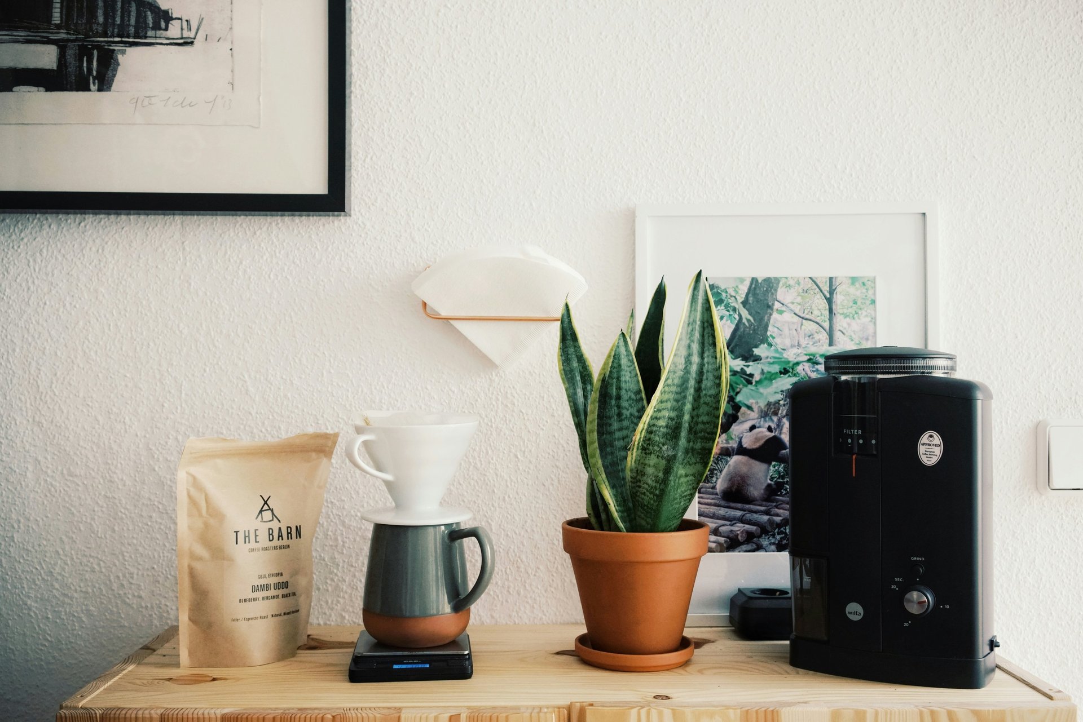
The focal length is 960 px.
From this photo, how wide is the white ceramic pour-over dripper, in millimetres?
100 mm
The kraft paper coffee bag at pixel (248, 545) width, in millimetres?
120 mm
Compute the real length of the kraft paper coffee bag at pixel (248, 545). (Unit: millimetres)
200 mm
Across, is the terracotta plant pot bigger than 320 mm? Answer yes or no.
no
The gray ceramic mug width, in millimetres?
110 mm
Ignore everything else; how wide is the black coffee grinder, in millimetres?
166 mm
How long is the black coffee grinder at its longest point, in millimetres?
280 mm
